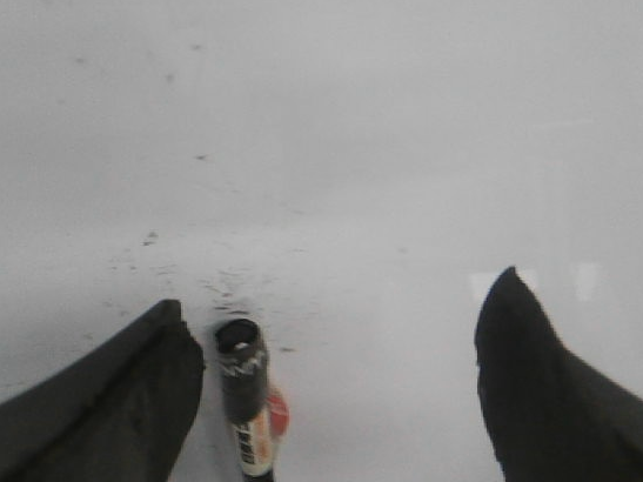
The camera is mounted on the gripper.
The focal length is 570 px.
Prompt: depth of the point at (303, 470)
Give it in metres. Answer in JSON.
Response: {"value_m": 0.313}

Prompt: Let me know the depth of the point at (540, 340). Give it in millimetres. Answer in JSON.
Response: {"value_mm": 95}

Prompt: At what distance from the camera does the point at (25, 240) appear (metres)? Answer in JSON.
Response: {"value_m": 0.225}

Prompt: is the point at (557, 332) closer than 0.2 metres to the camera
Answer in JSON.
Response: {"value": false}

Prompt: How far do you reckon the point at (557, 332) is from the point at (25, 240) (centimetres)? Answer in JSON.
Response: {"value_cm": 23.0}

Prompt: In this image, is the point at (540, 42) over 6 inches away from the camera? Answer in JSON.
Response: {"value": true}

